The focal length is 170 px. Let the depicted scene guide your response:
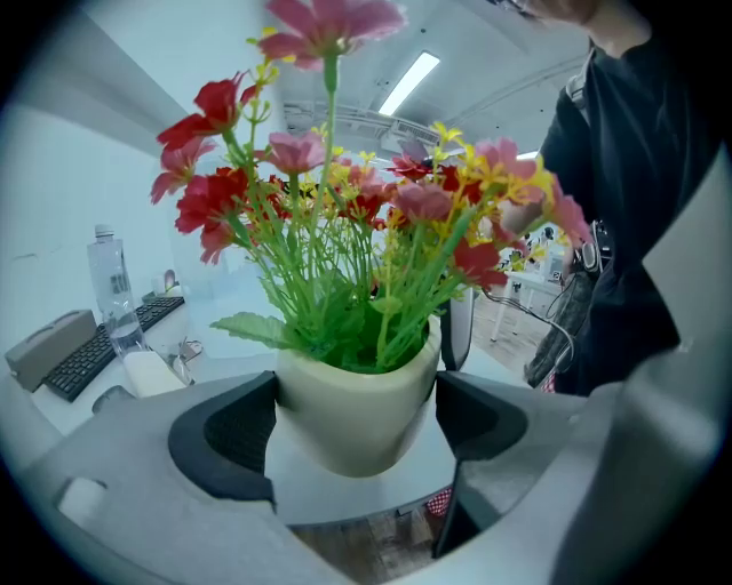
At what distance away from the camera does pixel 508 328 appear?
1.86 m

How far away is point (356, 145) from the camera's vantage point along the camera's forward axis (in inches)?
113.85

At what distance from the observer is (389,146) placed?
9.281 ft

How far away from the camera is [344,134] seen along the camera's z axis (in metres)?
2.73

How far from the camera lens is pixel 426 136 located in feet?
8.05

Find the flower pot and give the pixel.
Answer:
(357, 393)

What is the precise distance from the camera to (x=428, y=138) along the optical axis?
8.168ft

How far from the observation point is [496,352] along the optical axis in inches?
55.35
